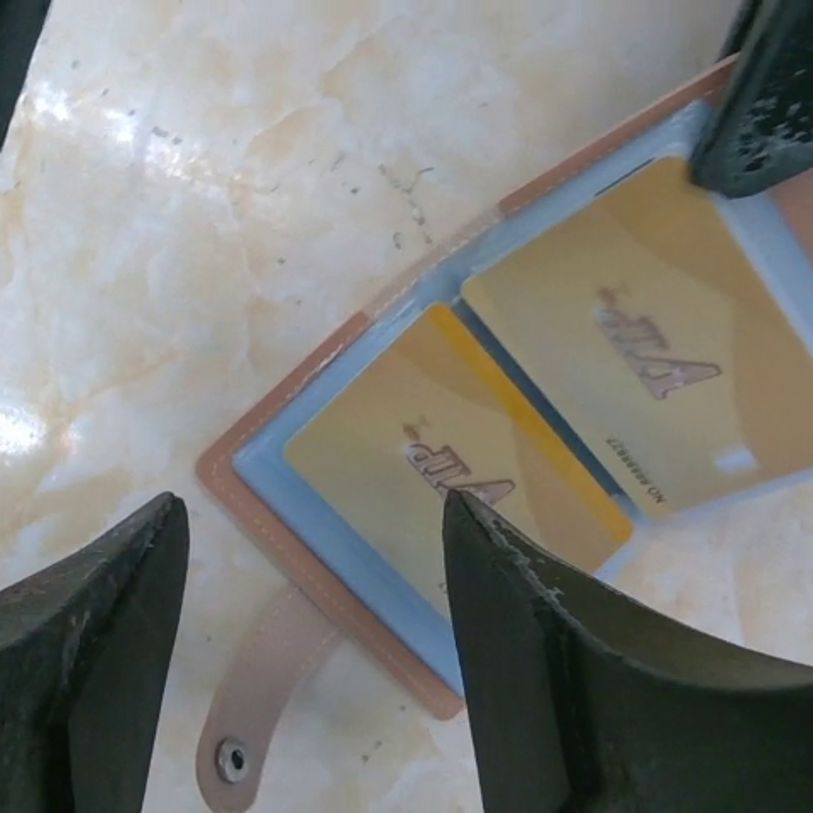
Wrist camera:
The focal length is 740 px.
To grab the yellow card located at x=636, y=317, should the gripper move toward the left or right side of the image? -> Right
To put the yellow card located at x=636, y=317 dead centre, is aiming the camera a bit more to the left the correct fix? -> No
